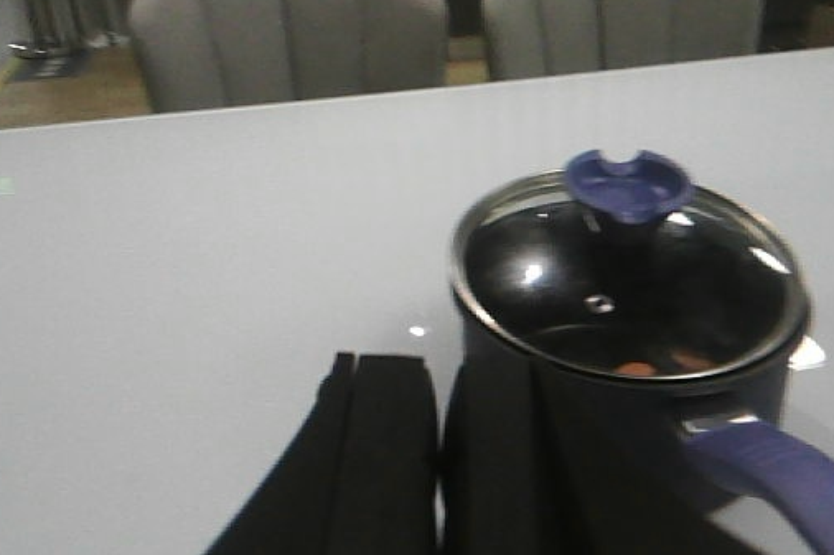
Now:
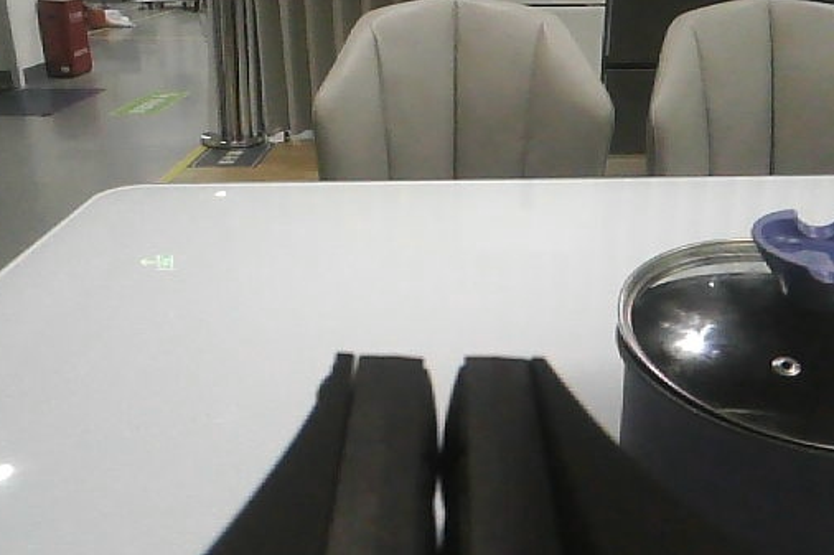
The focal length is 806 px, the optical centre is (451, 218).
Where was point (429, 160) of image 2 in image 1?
[264, 69]
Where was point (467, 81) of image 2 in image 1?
out of view
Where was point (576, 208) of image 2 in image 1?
[413, 123]
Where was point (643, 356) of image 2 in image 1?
[477, 308]
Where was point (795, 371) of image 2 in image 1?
[608, 307]
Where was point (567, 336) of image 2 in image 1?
[412, 267]
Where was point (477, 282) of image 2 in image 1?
[319, 217]
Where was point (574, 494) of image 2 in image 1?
on the gripper
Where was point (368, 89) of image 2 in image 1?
[185, 0]
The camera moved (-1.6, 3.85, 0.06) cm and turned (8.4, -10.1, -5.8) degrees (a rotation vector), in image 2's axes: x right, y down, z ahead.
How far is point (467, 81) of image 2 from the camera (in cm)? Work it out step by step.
Same point in image 1: out of view, so can't triangulate
Depth by eye: about 138.1 cm
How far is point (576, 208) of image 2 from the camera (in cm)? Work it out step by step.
Same point in image 1: (413, 123)
Lens distortion: small
Without the rotation = (413, 123) rotated by (-8.4, 10.1, 5.8) degrees = (559, 245)
Shift in y = 245 - 208 = 37 px
Pixels from centre = 245 - 218 = 27 px
Depth = (focal length * move down - pixels from centre * move ahead) / shift = (806 * 3.85 - 27 * 0.06) / 37 = (3103.1 - 1.62) / 37 = 3101.48 / 37 = 83.8 cm
